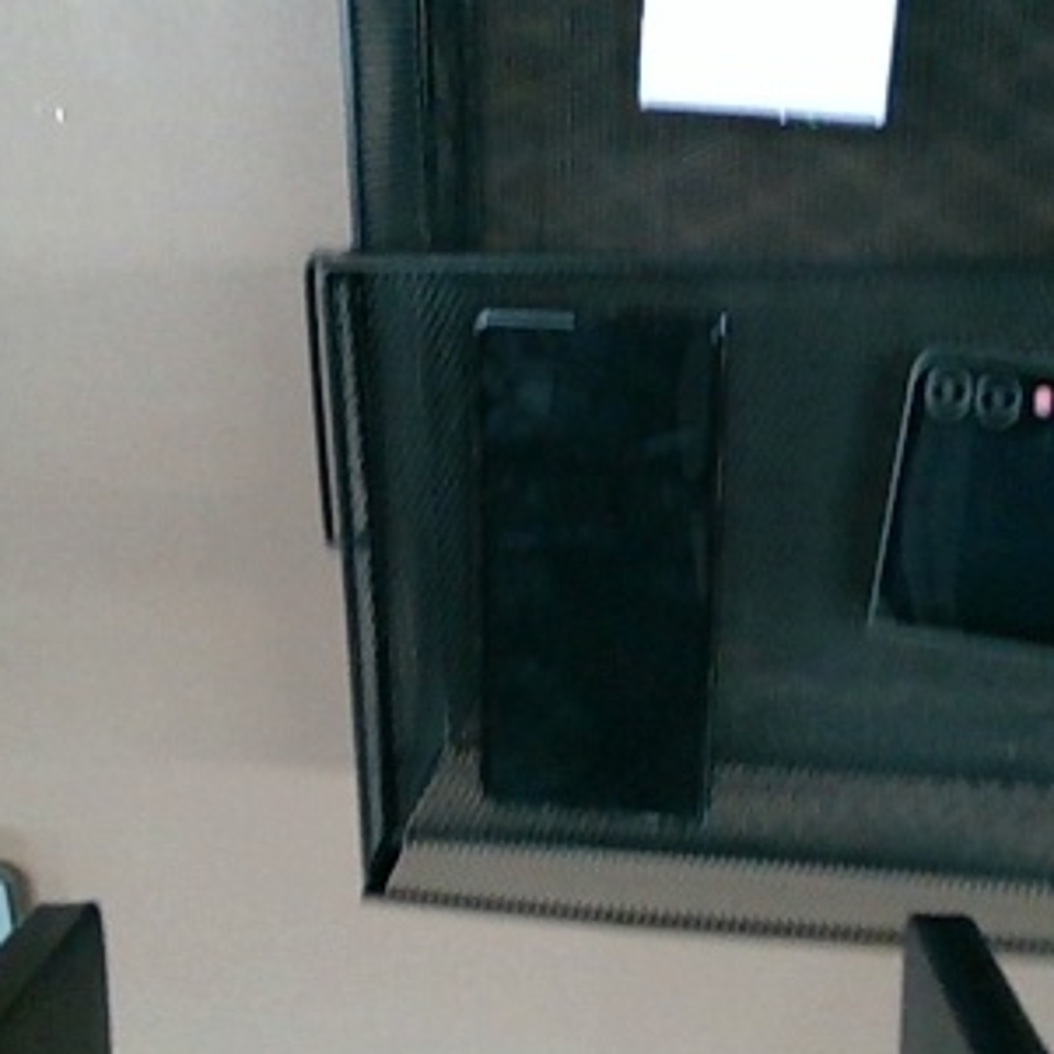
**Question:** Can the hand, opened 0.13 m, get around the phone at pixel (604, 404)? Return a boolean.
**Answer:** true

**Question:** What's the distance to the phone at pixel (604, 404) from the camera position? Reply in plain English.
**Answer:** The photo places the phone at pixel (604, 404) at a depth of 0.387 m.

